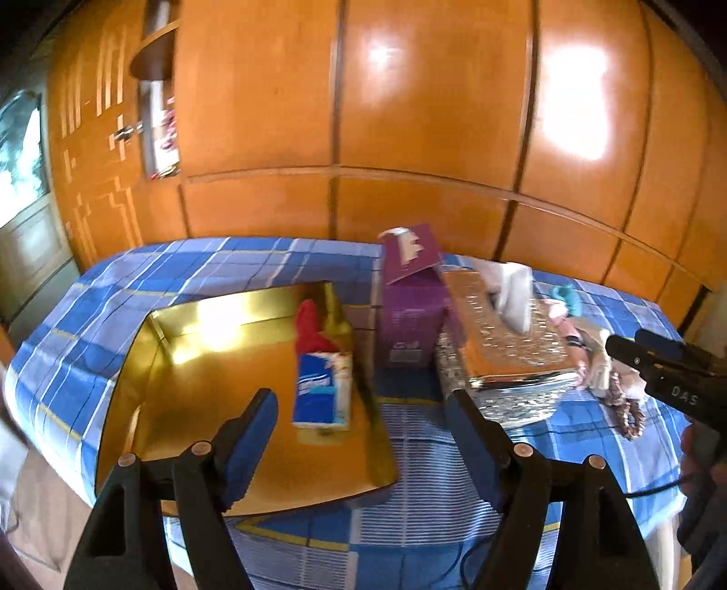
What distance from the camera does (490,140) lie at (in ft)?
1.417

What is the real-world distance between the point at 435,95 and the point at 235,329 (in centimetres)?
53.8

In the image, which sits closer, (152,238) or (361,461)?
(361,461)

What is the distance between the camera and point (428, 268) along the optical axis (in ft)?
0.848

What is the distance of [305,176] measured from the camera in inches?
20.41

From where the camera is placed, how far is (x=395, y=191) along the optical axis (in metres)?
0.527

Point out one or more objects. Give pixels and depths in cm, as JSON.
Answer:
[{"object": "gold tray", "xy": [181, 372], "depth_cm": 30.2}, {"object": "red cloth", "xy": [309, 329], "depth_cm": 32.1}, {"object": "orange wooden wall", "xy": [431, 113], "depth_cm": 41.5}, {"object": "purple box", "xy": [409, 317], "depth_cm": 27.3}, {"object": "blue tissue pack", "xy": [320, 390], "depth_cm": 25.6}, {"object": "glittery tissue box", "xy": [509, 345], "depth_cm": 21.7}]

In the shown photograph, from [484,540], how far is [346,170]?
2.014ft

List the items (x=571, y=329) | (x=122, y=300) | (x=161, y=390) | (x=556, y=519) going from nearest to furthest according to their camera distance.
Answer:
(x=556, y=519), (x=161, y=390), (x=571, y=329), (x=122, y=300)

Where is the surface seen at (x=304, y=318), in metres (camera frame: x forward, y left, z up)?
(0.333, 0.068, -0.002)

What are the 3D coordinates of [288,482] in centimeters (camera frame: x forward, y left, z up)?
(21.4, 6.5, -14.9)

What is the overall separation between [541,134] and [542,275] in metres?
0.329

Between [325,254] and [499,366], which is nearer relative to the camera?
[499,366]

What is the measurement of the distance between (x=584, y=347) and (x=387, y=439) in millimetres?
330

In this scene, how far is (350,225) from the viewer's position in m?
0.583

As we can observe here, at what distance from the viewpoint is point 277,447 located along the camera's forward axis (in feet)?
0.792

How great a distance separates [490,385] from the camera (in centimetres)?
20.0

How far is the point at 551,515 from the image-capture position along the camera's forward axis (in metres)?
0.171
